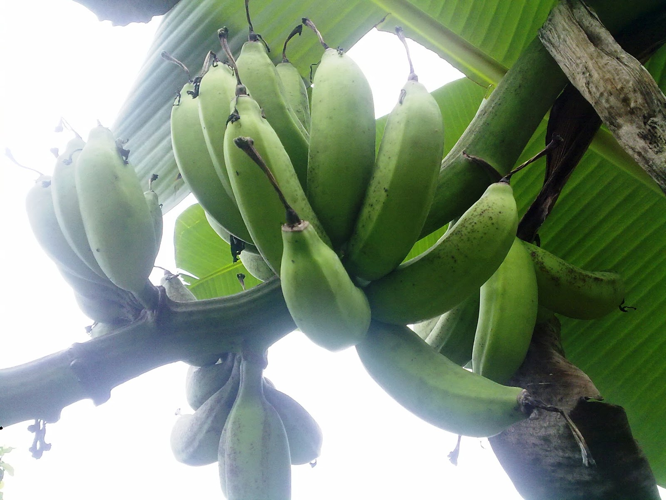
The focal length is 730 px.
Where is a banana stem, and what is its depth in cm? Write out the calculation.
Pixel: (272, 179)
Edge pixels: (242, 137), (298, 223)
Size in pixels = √((298 − 242)² + (223 − 137)²) = 103 px
Physical size ≈ 5.5 cm
Distance from the camera = focal length × physical size / size in pixels = 730 × 5.5 / 103 = 39.0 cm
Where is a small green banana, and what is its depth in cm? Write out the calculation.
Pixel: (398, 185)
Edge pixels: (370, 279), (410, 59)
Size in pixels = √((410 − 370)² + (279 − 59)²) = 224 px
Physical size ≈ 13.8 cm
Distance from the camera = focal length × physical size / size in pixels = 730 × 13.8 / 224 = 45.0 cm
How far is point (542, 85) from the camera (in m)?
0.57
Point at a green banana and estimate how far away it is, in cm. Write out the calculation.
Pixel: (339, 143)
Edge pixels: (336, 248), (339, 48)
Size in pixels = √((339 − 336)² + (248 − 48)²) = 200 px
Physical size ≈ 12.7 cm
Distance from the camera = focal length × physical size / size in pixels = 730 × 12.7 / 200 = 46.4 cm
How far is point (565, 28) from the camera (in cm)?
52.8
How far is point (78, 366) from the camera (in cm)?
45.3
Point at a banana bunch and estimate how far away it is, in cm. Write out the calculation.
Pixel: (90, 236)
Edge pixels: (74, 138), (118, 325)
Size in pixels = √((118 − 74)² + (325 − 138)²) = 192 px
Physical size ≈ 12.9 cm
Distance from the camera = focal length × physical size / size in pixels = 730 × 12.9 / 192 = 49.0 cm
